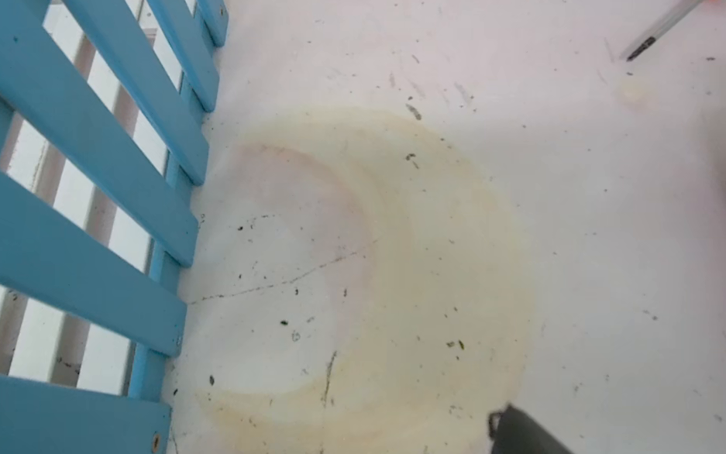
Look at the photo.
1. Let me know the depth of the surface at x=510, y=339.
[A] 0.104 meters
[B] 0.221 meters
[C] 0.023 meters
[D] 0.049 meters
B
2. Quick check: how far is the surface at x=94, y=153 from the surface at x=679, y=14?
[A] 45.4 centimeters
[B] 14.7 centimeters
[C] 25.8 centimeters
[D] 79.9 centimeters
C
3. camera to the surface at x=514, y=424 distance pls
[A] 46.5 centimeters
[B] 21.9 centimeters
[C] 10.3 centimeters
C
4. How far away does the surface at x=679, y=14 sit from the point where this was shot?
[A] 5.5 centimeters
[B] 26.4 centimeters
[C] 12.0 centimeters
B
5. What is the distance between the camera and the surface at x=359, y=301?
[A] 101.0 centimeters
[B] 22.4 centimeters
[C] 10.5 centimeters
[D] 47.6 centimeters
B
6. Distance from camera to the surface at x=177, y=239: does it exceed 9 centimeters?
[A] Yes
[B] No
A
